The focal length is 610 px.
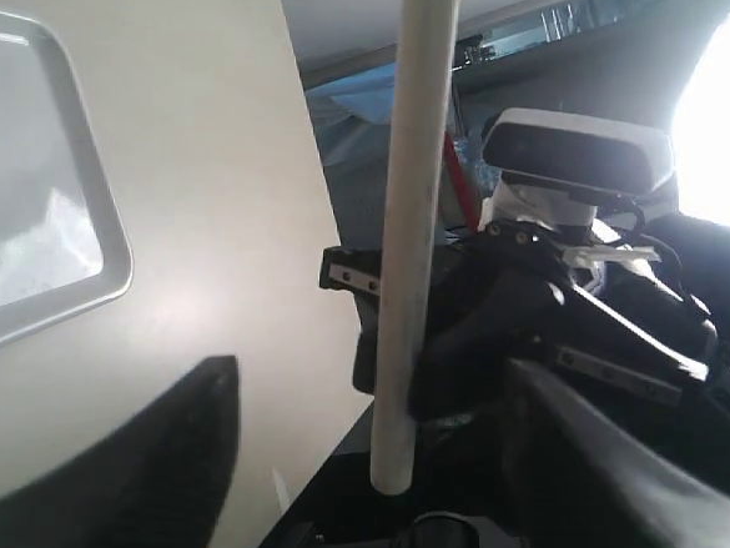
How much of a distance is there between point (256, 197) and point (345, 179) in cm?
103.3

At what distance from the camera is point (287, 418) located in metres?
0.659

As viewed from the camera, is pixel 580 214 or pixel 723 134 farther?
pixel 723 134

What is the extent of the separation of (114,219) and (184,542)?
39.3 centimetres

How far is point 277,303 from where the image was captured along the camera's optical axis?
69.2 cm

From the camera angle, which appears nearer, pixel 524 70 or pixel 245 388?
pixel 245 388

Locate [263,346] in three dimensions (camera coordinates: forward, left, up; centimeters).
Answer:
(64.1, 10.4, -7.4)

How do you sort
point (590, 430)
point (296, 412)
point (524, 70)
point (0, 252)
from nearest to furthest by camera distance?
point (590, 430) → point (0, 252) → point (296, 412) → point (524, 70)

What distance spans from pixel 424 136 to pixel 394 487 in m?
0.097

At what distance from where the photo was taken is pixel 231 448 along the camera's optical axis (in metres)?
0.119

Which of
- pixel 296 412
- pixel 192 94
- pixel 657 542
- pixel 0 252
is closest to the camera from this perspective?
pixel 657 542

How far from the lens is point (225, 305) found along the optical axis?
0.584 m

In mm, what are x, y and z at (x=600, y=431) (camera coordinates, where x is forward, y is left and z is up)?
(91, -34, -23)

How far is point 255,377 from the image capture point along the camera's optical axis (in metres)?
0.610

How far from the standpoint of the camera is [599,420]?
9.4 centimetres

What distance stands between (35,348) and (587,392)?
1.031ft

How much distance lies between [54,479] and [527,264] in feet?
0.521

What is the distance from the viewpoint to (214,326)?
0.556 metres

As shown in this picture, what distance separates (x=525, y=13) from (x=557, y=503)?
1.365 meters

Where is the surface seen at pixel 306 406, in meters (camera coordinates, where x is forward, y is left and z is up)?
(0.710, 0.067, -0.150)

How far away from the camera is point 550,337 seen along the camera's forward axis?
7.17 inches

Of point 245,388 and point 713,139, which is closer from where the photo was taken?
point 245,388

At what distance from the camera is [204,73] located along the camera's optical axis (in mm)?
641
